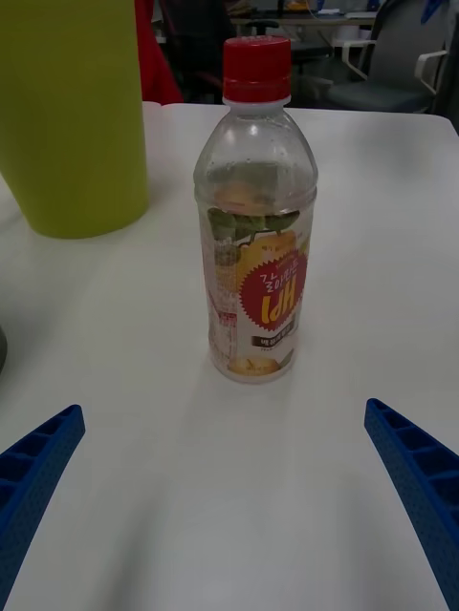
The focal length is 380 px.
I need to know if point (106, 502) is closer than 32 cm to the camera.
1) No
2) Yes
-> 2)
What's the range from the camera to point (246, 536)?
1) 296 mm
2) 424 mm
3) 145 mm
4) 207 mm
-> 4)
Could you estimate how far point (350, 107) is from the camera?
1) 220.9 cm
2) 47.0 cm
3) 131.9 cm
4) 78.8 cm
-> 1)
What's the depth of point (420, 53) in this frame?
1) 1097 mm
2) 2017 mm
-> 2)
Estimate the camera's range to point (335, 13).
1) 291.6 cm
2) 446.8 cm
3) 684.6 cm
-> 1)
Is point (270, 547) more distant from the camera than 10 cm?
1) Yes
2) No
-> 1)
